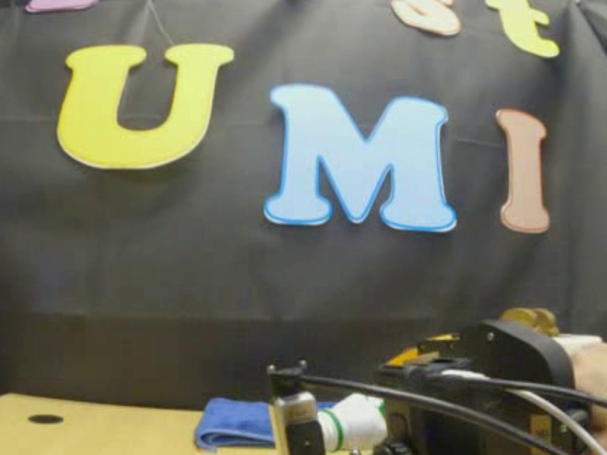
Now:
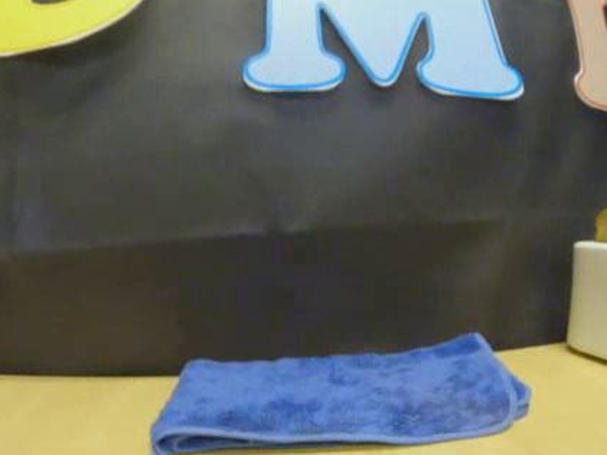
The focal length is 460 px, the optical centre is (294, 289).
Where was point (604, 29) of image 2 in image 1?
[537, 160]
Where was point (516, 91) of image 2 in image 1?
[451, 225]
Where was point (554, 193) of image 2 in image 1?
[475, 298]
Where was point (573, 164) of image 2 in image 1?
[493, 276]
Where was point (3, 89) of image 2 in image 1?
[94, 192]
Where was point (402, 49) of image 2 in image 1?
[372, 194]
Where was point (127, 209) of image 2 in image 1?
[179, 294]
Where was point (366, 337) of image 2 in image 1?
[330, 392]
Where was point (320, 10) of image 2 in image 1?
[319, 162]
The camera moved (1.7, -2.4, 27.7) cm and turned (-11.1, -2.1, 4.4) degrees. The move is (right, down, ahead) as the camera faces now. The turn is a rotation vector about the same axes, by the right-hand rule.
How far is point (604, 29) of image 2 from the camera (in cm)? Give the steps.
In image 1: (537, 160)
Lens distortion: too large to triangulate
Depth by eye ≈ 55.2 cm
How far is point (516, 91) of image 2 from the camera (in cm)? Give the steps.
In image 1: (451, 225)
Lens distortion: too large to triangulate
Depth by eye ≈ 54.1 cm
